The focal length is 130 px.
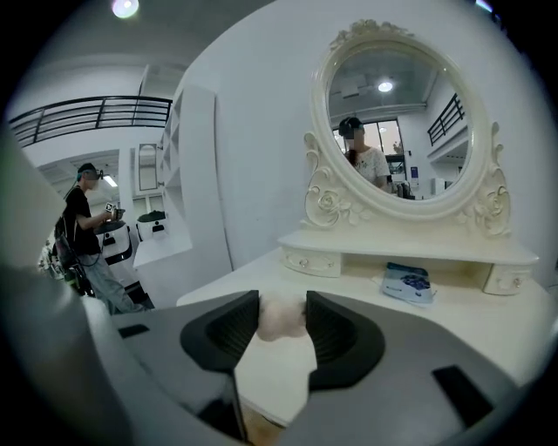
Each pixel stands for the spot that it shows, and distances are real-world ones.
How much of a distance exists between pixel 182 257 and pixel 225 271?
0.335 m

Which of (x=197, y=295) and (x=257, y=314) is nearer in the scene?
(x=257, y=314)

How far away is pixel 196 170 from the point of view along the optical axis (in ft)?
2.328

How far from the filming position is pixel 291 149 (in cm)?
46.5

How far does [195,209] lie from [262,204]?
45.2 centimetres

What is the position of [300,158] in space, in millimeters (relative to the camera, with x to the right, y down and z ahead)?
(73, -251, 454)

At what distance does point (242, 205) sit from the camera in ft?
2.364

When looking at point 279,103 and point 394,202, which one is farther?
point 279,103

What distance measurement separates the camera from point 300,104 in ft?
1.291

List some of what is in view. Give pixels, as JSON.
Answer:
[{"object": "blue-and-white packet", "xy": [408, 283]}, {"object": "small pale pink puff", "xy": [282, 316]}]

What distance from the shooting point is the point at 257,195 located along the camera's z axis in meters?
0.632

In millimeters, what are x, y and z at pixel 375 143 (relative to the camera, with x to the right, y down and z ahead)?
(270, -236, 292)

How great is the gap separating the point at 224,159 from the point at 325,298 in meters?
0.903

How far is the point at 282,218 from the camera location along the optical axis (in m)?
0.568

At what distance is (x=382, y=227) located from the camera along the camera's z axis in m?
0.310

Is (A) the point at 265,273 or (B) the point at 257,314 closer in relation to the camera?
(B) the point at 257,314

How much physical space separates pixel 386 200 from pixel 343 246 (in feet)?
0.564

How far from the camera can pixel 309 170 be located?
416 mm
